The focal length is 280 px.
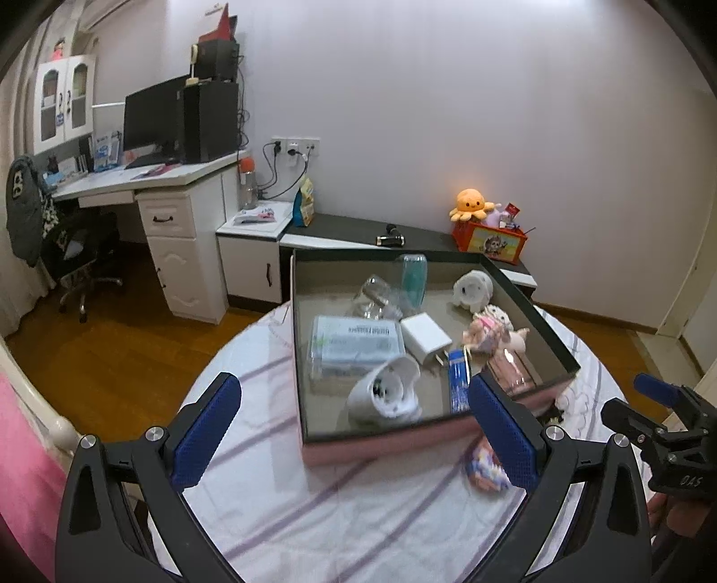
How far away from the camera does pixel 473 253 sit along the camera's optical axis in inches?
15.00

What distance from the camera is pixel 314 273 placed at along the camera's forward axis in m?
0.345

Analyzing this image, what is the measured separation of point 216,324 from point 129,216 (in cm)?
123.4

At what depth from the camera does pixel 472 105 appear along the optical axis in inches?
38.49

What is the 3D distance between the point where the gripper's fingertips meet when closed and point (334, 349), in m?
0.114

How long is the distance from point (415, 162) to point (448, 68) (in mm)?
518

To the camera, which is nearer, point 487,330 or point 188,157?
point 487,330

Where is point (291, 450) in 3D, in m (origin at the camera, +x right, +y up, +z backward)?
(-0.048, -0.123, -0.192)

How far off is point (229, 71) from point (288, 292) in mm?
1121

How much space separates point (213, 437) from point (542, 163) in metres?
1.611

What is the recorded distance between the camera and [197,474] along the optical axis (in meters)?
0.063

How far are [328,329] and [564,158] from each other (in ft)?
5.174

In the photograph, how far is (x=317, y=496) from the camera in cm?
16.3

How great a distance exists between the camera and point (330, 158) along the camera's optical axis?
48.26 inches

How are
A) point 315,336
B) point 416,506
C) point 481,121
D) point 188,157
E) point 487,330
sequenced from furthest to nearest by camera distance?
1. point 481,121
2. point 188,157
3. point 487,330
4. point 315,336
5. point 416,506

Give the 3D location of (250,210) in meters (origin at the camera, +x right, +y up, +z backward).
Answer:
(-0.497, 0.415, -1.247)

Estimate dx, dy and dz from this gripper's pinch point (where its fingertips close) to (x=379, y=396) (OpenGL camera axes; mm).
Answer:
(22, -45, -76)

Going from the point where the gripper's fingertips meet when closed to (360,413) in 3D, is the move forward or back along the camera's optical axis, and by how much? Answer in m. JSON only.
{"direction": "forward", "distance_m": 0.062}

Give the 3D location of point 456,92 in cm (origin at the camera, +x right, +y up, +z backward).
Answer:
(48.4, 93.3, -95.2)

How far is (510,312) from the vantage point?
12.84 inches

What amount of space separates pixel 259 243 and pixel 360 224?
1.653 feet

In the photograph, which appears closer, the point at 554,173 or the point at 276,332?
the point at 276,332

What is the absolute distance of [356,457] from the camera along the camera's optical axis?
0.184m

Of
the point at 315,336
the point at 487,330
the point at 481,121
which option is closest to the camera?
the point at 315,336

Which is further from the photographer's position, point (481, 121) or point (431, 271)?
point (481, 121)

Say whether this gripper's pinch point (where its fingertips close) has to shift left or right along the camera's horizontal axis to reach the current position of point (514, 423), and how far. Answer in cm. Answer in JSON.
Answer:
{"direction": "right", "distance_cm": 5.3}

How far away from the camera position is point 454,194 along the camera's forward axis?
4.112 ft
